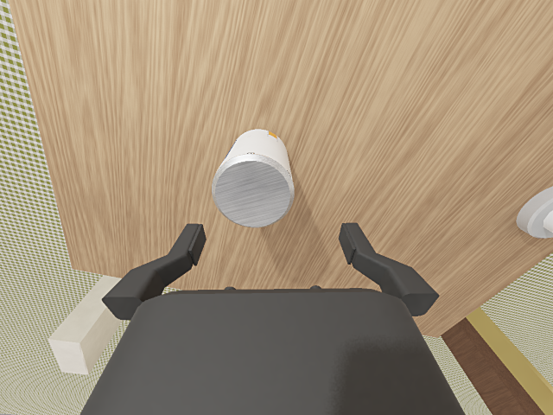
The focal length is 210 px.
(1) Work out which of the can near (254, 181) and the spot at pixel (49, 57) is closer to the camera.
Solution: the can near (254, 181)
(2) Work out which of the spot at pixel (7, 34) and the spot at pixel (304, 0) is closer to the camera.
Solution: the spot at pixel (304, 0)
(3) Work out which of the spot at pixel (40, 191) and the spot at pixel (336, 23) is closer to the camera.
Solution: the spot at pixel (336, 23)
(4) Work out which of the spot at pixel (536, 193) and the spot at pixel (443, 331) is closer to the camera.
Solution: the spot at pixel (536, 193)
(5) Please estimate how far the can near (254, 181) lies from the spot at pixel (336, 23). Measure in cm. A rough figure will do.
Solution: 18 cm
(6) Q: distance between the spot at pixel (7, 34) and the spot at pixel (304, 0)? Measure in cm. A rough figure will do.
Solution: 123 cm
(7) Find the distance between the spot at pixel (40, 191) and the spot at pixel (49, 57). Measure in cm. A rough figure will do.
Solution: 131 cm
